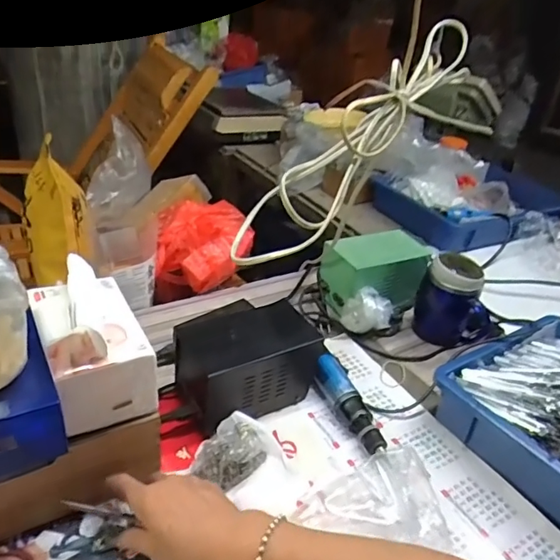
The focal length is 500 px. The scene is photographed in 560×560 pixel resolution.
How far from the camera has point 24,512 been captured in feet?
1.510

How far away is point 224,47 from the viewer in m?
2.081

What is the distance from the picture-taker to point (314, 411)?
0.657 meters

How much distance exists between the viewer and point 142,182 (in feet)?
3.398

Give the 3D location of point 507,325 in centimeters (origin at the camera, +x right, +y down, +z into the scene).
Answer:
(39.4, 7.9, 86.8)

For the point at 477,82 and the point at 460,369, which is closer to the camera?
the point at 460,369

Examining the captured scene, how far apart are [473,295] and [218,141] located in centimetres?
107.6

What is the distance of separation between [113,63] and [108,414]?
155.7 centimetres

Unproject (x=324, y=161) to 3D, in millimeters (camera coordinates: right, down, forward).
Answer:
(51, -136, 575)

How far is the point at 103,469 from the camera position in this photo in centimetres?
49.3

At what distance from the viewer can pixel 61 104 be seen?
5.582 ft

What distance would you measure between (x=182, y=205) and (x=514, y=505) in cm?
67.8

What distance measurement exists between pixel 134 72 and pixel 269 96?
719 millimetres

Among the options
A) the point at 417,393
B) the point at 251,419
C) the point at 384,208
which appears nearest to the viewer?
the point at 251,419

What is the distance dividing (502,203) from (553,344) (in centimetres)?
67.9

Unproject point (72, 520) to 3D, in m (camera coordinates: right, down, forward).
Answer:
(-0.205, 0.239, 0.496)

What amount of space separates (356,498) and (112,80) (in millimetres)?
1648

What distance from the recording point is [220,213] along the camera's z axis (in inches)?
35.40

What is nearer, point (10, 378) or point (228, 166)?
point (10, 378)

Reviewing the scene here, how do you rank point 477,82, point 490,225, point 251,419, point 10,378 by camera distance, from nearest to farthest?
point 10,378, point 251,419, point 490,225, point 477,82

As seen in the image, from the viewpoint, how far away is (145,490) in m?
0.436

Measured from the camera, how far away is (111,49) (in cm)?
167.0

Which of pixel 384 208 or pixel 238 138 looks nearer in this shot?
pixel 384 208
